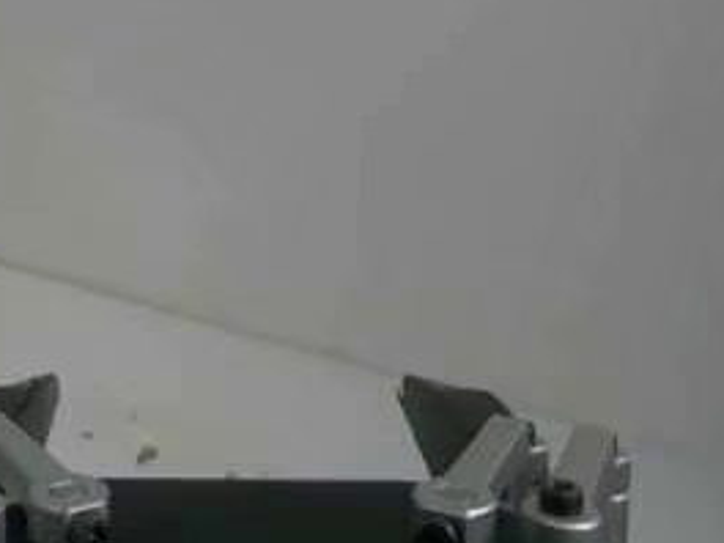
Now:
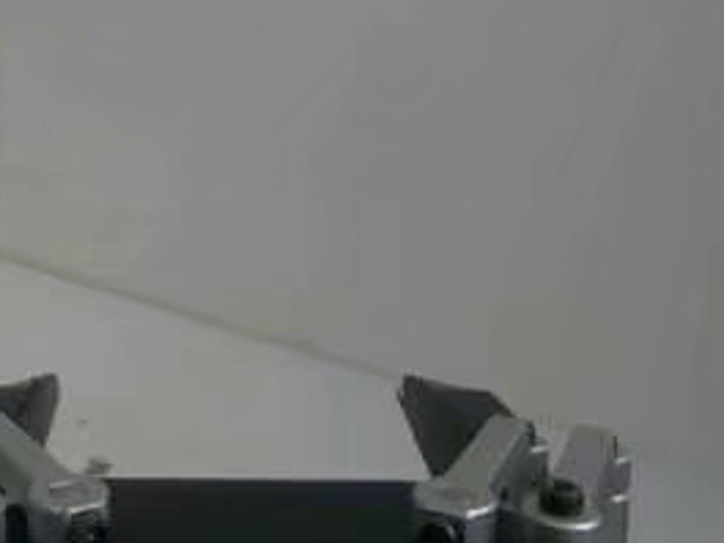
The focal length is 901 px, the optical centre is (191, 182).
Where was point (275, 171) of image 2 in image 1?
[301, 193]
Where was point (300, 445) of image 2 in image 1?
[330, 439]
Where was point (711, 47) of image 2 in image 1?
[693, 68]
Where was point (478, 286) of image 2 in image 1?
[492, 294]
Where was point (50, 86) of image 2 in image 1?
[96, 123]
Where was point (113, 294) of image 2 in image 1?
[157, 311]
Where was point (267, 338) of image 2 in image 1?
[299, 348]
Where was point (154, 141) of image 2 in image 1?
[191, 169]
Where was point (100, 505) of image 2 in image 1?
on the gripper
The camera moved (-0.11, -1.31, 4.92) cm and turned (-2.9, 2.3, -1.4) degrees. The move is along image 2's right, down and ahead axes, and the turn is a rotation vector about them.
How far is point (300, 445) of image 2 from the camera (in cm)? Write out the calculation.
Same point in image 1: (330, 439)
Lens distortion: small
Without the rotation = (330, 439) rotated by (2.9, -2.3, 1.4) degrees = (286, 392)
Shift in y = 392 - 445 = -53 px
Pixels from centre = 392 - 182 = 210 px
Depth = (focal length * move down - pixels from centre * move ahead) / shift = (901 * (-1.31) - 210 * 4.92) / (-53) = (-1180.31 - 1033.2) / (-53) = -2213.51 / (-53) = 41.8 cm
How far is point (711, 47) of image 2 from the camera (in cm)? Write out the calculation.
Same point in image 1: (693, 68)
Lens distortion: small
Without the rotation = (693, 68) rotated by (2.9, -2.3, 1.4) degrees = (653, 36)
Shift in x = 653 - 711 = -58 px
Pixels from centre = 653 - 191 = 462 px
Depth = (focal length * move right - pixels from centre * move ahead) / shift = (901 * (-0.11) - 462 * 4.92) / (-58) = (-99.11 - 2273.04) / (-58) = -2372.15 / (-58) = 40.9 cm
